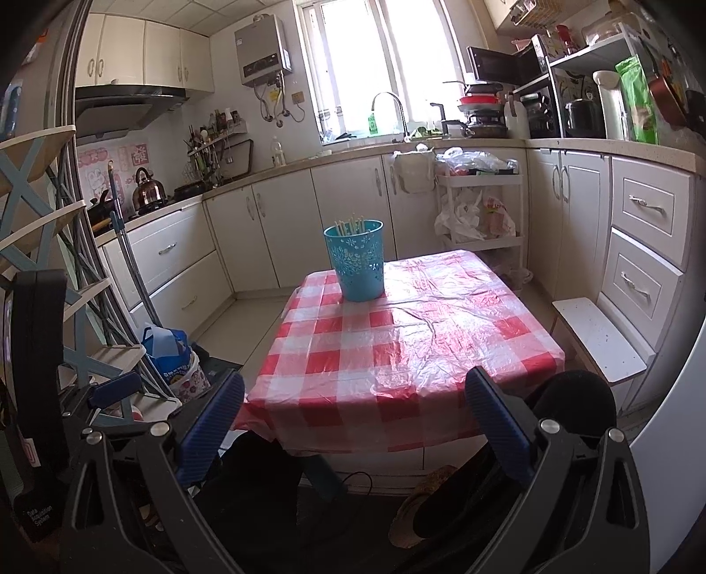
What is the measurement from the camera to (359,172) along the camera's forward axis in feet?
4.23

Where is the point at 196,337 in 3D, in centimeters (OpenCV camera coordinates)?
(-91.2, 23.8, 136.4)

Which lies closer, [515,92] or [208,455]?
[208,455]

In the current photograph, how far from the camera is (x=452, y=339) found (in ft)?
1.42

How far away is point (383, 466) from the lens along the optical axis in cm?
63.7

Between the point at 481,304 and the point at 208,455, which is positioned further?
the point at 481,304

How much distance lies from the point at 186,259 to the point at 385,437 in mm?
1481

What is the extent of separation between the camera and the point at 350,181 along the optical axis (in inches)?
52.20

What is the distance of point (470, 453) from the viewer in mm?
616

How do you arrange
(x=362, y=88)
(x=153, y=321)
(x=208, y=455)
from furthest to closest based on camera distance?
(x=362, y=88) → (x=153, y=321) → (x=208, y=455)

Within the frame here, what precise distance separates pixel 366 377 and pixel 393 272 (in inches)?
15.13

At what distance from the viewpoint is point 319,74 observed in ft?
4.63

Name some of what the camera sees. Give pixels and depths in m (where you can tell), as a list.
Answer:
- red-and-white checked plastic cloth (406, 348): 0.440 m
- turquoise perforated holder (356, 261): 0.561 m
- white stool (600, 335)
- white rolling cart (483, 212)

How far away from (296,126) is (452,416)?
6.415 feet

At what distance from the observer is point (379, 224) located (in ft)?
1.97

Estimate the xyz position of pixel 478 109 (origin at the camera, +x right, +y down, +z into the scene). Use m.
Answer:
(0.668, -1.013, 1.103)

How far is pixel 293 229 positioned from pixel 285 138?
0.77 meters

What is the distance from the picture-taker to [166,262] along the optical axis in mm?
1189
